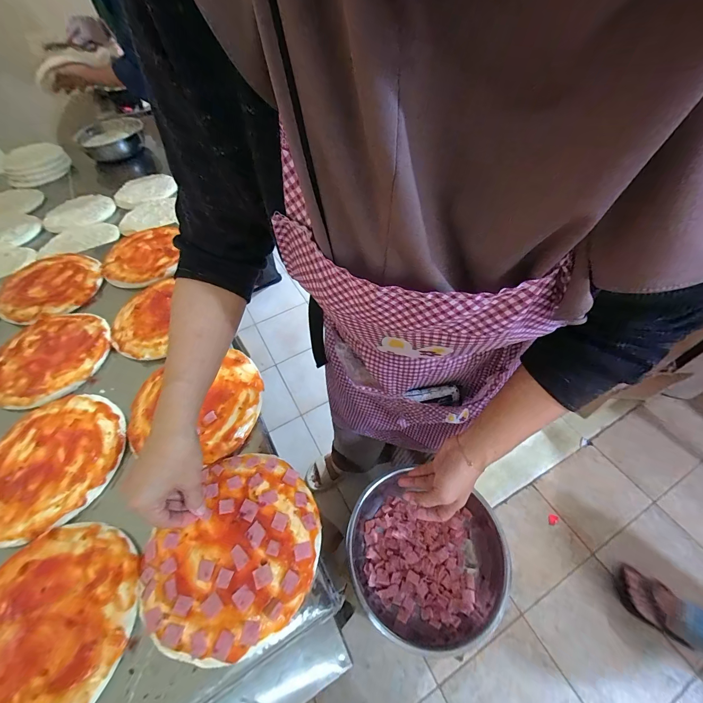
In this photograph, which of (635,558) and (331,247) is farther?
(635,558)

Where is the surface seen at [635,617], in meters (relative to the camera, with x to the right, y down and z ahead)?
(0.824, 0.772, 0.908)

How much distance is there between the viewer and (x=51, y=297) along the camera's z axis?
0.654 metres

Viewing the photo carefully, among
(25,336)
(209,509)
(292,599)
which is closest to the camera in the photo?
(292,599)

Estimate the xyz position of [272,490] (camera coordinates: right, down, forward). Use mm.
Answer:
(-96, 169, 381)

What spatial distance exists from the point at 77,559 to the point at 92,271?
1.949 feet

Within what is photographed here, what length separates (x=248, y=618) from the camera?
1.033 ft

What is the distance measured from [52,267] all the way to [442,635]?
106.3 cm

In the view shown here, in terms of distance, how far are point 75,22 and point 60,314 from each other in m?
1.080

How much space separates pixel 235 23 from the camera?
145 millimetres

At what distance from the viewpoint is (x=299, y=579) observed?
33.4cm

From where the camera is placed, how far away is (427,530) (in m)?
0.555

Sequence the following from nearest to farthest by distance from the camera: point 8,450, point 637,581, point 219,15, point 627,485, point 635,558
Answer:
1. point 219,15
2. point 8,450
3. point 637,581
4. point 635,558
5. point 627,485

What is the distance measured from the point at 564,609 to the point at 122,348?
133.9 centimetres

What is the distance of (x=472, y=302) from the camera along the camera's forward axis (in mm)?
187

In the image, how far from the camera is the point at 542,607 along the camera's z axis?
3.044ft

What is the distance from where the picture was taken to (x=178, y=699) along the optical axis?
30.1cm

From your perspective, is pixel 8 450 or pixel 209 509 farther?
pixel 8 450

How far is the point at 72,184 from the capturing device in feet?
3.800

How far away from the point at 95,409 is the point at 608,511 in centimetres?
149.1

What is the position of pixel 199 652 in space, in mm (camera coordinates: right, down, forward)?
(-146, 290, 302)

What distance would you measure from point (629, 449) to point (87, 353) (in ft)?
5.653

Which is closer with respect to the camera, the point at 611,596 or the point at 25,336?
the point at 25,336
